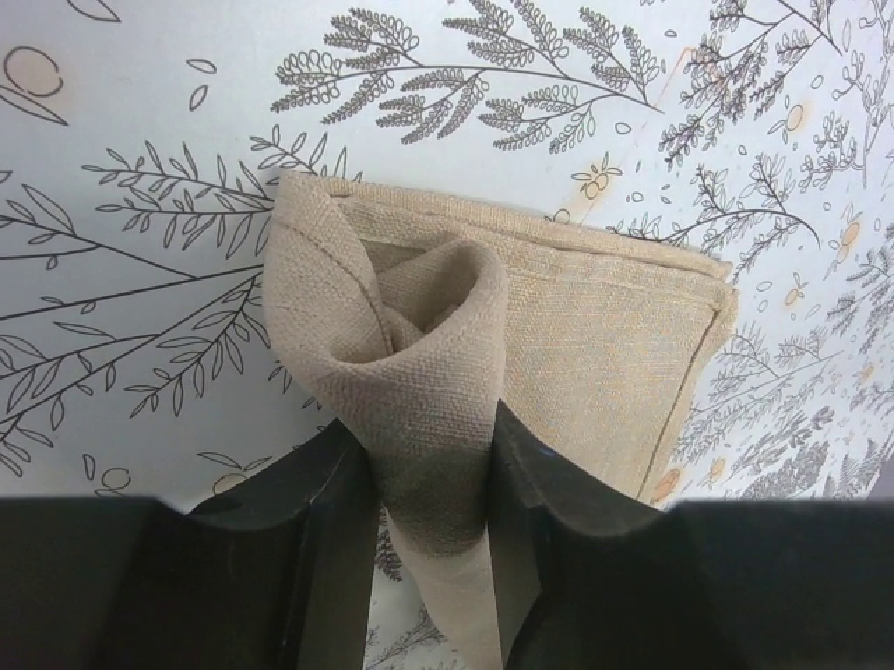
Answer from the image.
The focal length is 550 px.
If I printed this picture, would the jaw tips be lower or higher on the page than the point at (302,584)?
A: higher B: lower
A

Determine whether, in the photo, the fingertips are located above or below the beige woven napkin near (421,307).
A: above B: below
B

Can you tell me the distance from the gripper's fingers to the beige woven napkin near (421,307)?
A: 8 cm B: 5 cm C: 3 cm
C

